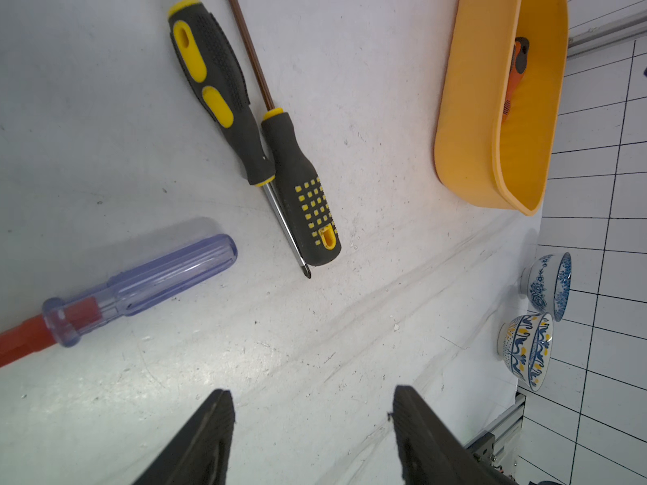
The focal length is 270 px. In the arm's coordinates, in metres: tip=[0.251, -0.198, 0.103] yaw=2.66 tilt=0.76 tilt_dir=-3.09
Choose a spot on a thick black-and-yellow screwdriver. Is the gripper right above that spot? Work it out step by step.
Thick black-and-yellow screwdriver: at (215, 83)
Where the gripper would land: (210, 320)
Offset right in the image ≈ -0.002 m
Offset up in the image ≈ 0.116 m
Image right, in the arm's axes = (cos(yaw), sin(yaw)) = (cos(2.66), sin(2.66)) = (-0.886, 0.463)
Image up, in the arm's axes = (-sin(yaw), cos(yaw)) = (-0.463, -0.886)
Move = offset right * image right + offset up * image up = -0.002 * (-0.886, 0.463) + 0.116 * (-0.463, -0.886) = (-0.052, -0.104) m
Target = tip + move = (0.251, -0.198) + (-0.052, -0.104) = (0.199, -0.302) m
Length of the move = sqrt((-0.052)^2 + (-0.104)^2) = 0.116 m
Lined up (within 0.02 m)? 0.116 >= 0.02, so no
